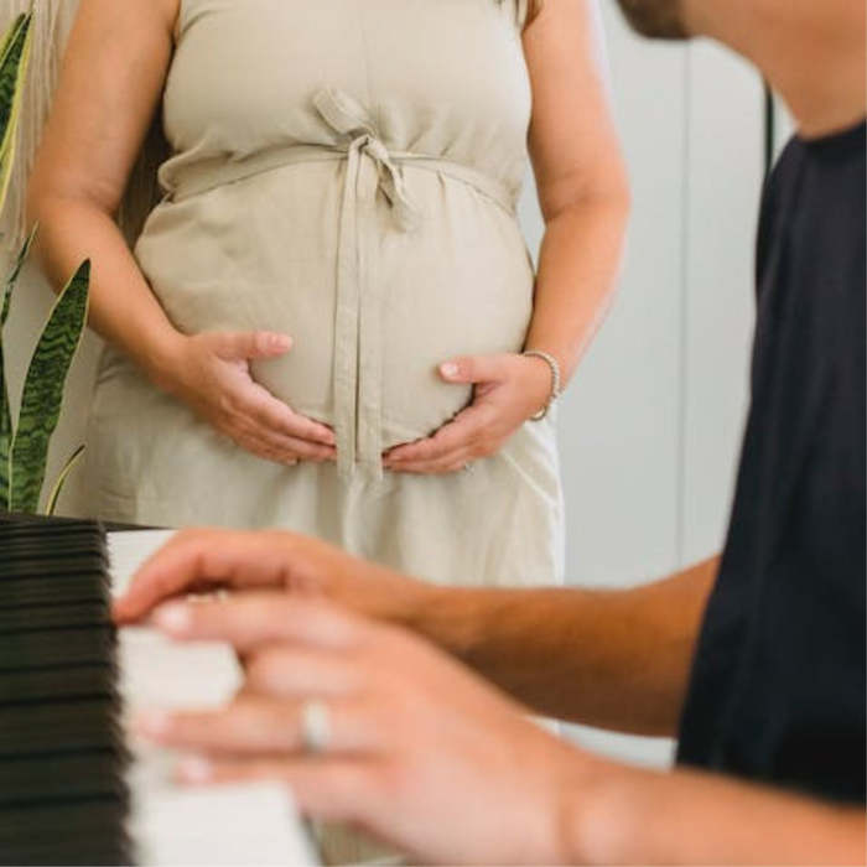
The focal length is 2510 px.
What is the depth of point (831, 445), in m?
1.355
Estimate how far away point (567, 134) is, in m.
2.240
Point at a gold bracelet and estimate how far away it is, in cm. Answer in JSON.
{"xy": [554, 380], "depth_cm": 213.0}
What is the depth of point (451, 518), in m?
2.185
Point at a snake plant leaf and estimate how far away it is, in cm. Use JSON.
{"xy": [46, 392], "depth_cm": 202.7}
